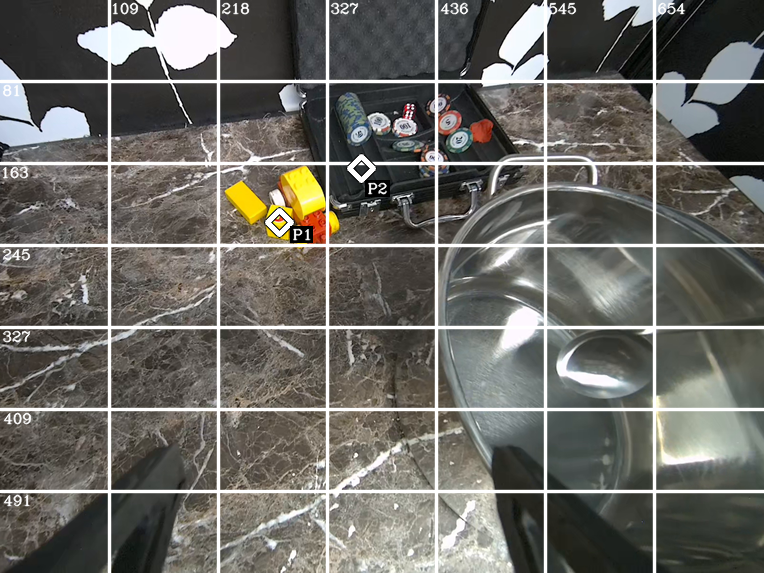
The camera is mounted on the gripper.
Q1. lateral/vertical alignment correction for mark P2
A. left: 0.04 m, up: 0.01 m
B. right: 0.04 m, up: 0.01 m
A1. B

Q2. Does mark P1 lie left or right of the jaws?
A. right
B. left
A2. B

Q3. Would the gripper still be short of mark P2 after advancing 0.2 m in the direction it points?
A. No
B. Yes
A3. B

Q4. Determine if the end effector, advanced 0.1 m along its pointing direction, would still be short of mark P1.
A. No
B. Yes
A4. B

